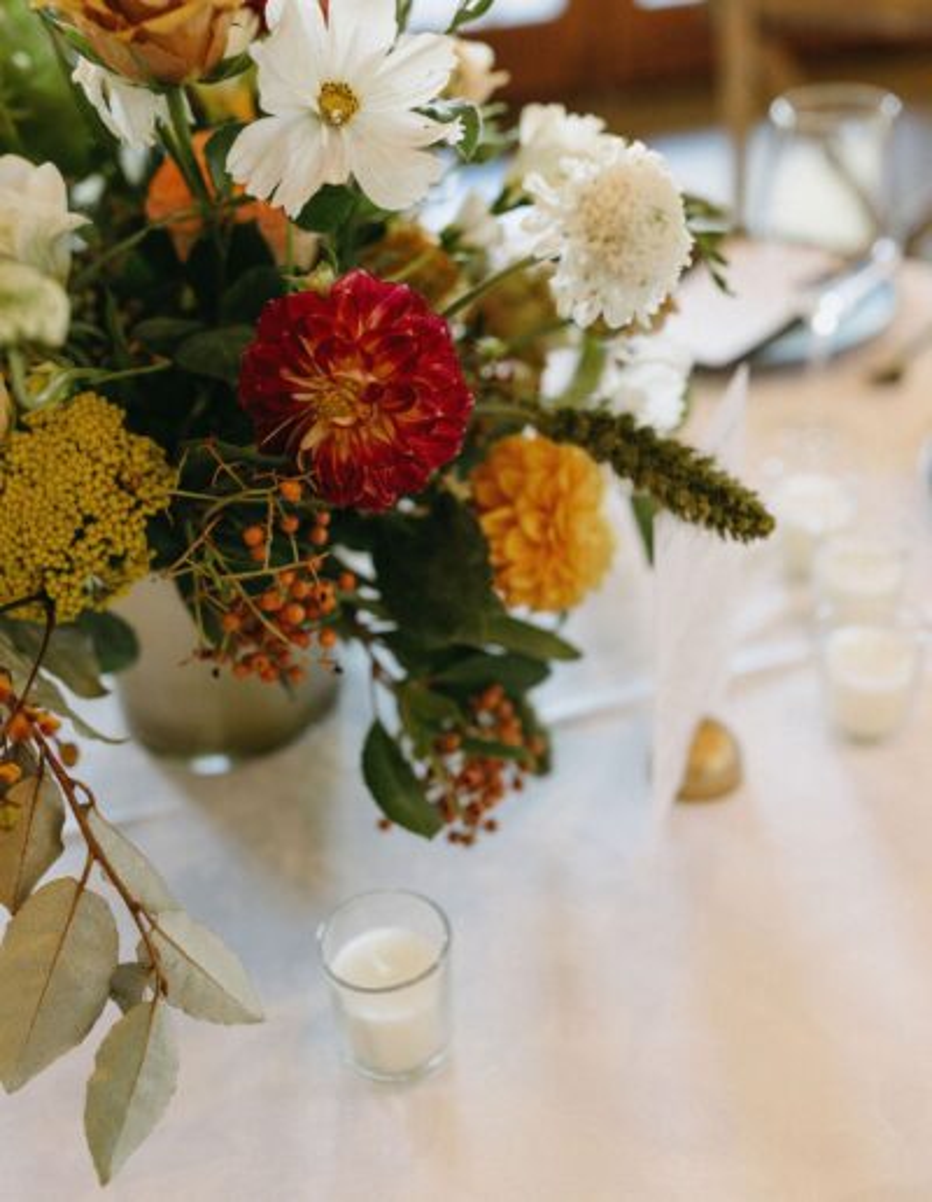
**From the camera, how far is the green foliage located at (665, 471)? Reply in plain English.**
The z-distance from the camera to the green foliage located at (665, 471) is 78.9 cm.

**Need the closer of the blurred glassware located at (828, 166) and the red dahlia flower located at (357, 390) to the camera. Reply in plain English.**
The nearer to the camera, of the blurred glassware located at (828, 166) and the red dahlia flower located at (357, 390), is the red dahlia flower.

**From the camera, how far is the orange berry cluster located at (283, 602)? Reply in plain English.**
Relative to the camera, the orange berry cluster located at (283, 602) sits at a depth of 75.8 cm.

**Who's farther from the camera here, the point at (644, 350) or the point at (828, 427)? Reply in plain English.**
Measured from the camera, the farther of the point at (644, 350) and the point at (828, 427) is the point at (828, 427).

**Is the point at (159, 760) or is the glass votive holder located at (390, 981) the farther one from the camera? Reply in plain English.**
In this photo, of the point at (159, 760) and the glass votive holder located at (390, 981), the more distant one is the point at (159, 760).

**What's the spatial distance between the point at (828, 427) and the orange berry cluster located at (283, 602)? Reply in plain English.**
Straight-line distance, the point at (828, 427) to the orange berry cluster located at (283, 602): 54.0 cm.

